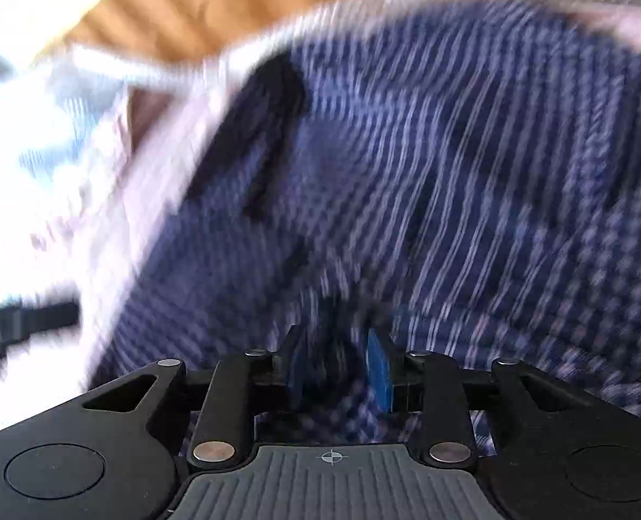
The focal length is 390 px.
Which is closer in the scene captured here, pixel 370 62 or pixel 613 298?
pixel 613 298

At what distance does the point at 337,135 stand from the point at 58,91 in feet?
1.949

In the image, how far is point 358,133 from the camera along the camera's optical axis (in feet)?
1.015

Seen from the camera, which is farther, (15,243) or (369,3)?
(15,243)

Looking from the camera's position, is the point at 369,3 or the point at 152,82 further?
the point at 152,82

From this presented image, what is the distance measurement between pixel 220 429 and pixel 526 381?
65 millimetres

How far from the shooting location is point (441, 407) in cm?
6.9

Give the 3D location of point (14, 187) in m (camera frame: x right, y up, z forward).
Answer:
(-0.659, 0.148, 0.665)

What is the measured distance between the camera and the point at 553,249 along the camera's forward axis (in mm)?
192

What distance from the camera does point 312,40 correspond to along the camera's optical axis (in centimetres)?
39.5

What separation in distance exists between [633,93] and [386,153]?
188 mm

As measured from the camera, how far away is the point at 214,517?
0.142 feet

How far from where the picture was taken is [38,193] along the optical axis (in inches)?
25.63

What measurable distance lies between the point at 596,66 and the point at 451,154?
0.133m

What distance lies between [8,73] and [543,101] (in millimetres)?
996

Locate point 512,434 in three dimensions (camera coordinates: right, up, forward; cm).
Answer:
(3.4, -3.2, 6.2)

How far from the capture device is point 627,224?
167 mm

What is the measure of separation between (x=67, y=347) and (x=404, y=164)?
42.5 cm

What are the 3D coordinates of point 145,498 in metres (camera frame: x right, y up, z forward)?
(-0.024, -0.033, 0.044)

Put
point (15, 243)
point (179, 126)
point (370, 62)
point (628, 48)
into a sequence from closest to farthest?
point (628, 48) → point (370, 62) → point (179, 126) → point (15, 243)

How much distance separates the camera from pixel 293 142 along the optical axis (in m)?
0.348

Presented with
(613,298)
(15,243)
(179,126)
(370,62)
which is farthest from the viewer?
(15,243)

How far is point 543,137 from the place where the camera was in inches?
8.57
